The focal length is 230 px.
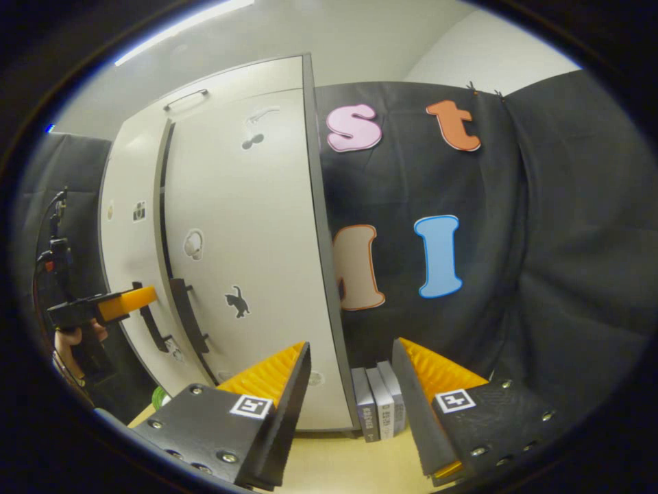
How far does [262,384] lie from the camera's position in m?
0.085

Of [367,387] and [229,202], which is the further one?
[367,387]

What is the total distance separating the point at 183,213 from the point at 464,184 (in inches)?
29.72

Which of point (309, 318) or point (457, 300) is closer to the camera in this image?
point (309, 318)

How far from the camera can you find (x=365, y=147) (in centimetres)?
66.4

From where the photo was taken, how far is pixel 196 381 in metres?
0.309

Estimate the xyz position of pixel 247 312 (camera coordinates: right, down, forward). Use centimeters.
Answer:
(-12.6, 11.2, 30.8)

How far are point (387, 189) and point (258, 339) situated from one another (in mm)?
590

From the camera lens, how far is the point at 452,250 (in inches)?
24.45

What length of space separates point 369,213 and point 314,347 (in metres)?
0.491

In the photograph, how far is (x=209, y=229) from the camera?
0.299m

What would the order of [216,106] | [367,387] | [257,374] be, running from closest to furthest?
[257,374] < [216,106] < [367,387]

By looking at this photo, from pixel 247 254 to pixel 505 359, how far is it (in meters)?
1.170

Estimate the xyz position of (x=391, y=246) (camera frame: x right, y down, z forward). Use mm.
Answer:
(194, -2, 671)

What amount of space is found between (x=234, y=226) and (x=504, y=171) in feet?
2.803

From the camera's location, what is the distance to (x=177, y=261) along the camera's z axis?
0.301 metres

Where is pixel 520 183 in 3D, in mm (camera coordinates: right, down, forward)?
(711, -282, 563)

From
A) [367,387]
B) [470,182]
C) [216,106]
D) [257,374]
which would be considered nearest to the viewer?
[257,374]

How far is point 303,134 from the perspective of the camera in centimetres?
29.4

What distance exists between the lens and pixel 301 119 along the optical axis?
0.292 meters

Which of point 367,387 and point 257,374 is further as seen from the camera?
point 367,387

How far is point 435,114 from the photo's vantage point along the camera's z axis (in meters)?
0.601

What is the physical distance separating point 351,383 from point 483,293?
0.589m
